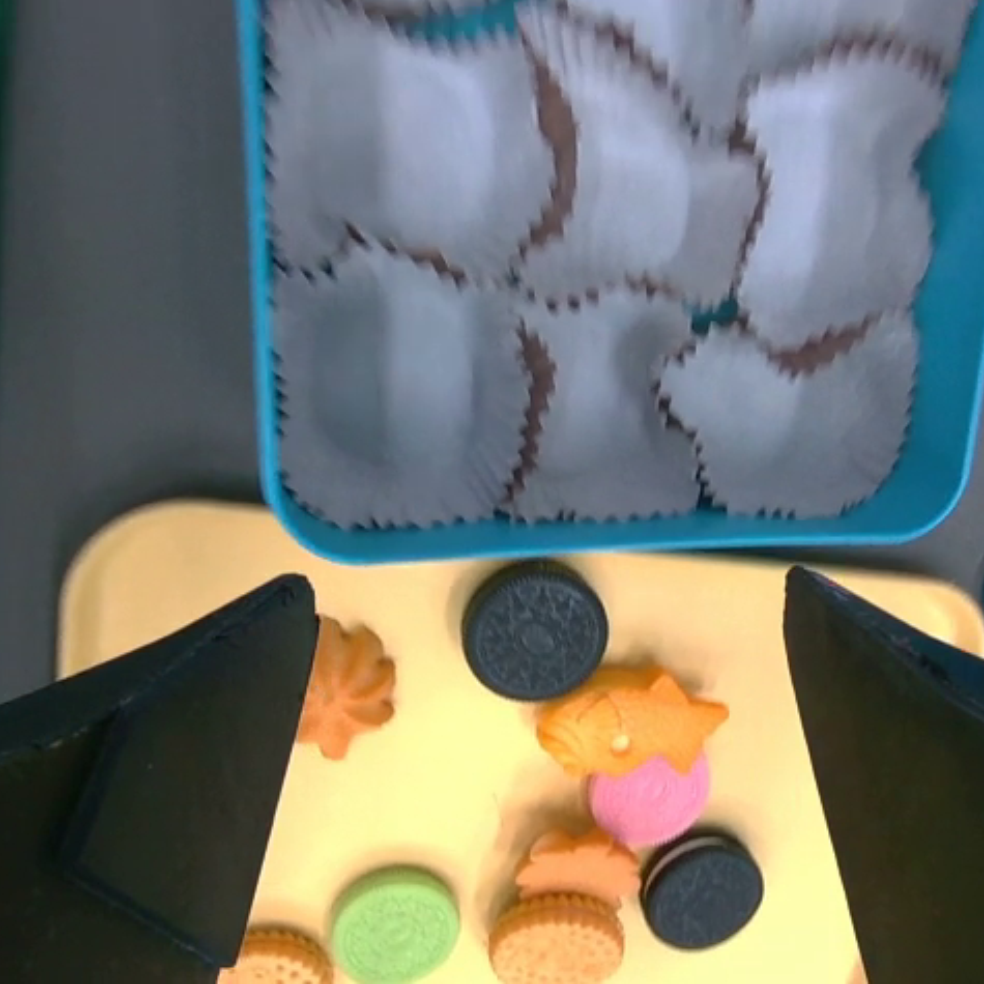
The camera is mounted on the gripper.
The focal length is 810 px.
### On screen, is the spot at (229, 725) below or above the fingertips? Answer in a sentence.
In the picture, the spot at (229, 725) is below the fingertips.

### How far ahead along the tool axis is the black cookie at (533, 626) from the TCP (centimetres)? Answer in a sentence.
The approach depth from the fingertips to the black cookie at (533, 626) is about 4.8 centimetres.

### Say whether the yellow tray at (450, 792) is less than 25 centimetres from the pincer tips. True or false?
true

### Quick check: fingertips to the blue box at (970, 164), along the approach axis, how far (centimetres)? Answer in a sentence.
The blue box at (970, 164) lies ahead of the gripper tips, along the gripper axis, by 12.6 centimetres.

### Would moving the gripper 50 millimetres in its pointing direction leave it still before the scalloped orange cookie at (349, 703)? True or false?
false

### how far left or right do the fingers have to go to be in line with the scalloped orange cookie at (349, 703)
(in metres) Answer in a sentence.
The left/right gap between the gripper fingers and the scalloped orange cookie at (349, 703) measures 0.060 metres to the left.

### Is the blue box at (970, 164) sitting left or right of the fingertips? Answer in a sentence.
To bring the tool in line with the blue box at (970, 164), nudge it right.

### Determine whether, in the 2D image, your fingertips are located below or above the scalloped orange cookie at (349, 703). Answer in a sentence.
The fingertips appear above the scalloped orange cookie at (349, 703) in the 2D image.

